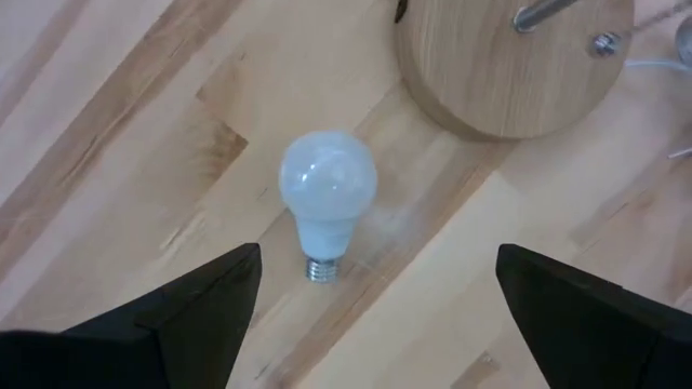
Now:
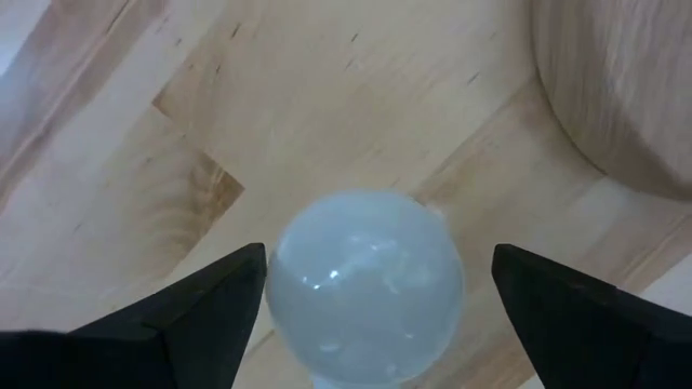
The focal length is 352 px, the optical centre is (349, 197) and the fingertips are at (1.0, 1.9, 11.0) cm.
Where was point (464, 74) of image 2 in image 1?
[368, 75]
